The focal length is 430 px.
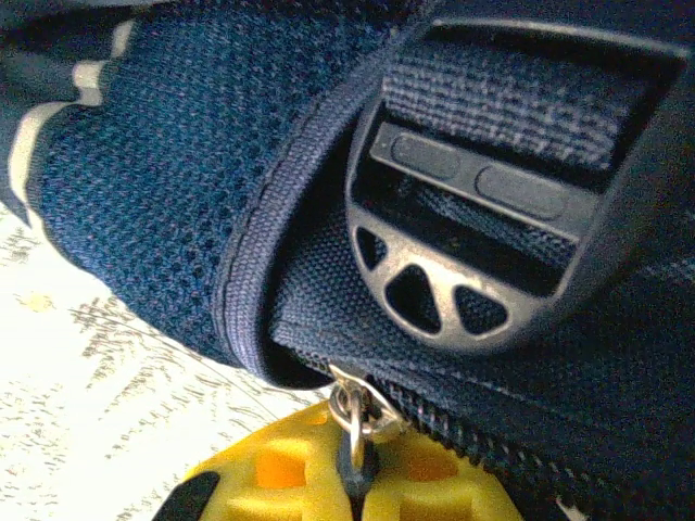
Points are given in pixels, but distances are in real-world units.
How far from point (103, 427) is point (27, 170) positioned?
0.271 ft

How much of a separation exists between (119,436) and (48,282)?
0.263 ft

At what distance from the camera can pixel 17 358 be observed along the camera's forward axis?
0.501 ft

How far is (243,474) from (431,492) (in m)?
0.027

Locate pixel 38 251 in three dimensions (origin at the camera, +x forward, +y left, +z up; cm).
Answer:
(18.1, 13.5, 0.4)

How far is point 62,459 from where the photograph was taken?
12.8cm

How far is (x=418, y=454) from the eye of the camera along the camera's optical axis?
0.233ft

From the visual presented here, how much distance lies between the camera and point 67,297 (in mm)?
163

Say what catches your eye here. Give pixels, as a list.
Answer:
- grey plastic buckle (451, 293)

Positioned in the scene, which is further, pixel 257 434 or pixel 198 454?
pixel 198 454

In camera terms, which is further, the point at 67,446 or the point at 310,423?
the point at 67,446

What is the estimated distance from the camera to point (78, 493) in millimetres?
122

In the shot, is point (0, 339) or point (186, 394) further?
point (0, 339)

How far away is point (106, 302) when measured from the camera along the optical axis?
0.158 meters

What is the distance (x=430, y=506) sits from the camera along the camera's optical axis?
5.8 cm

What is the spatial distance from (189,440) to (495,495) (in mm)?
97

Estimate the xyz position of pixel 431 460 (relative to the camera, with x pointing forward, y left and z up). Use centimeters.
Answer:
(7.1, -1.4, -3.4)

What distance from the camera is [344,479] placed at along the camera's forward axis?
0.060 meters
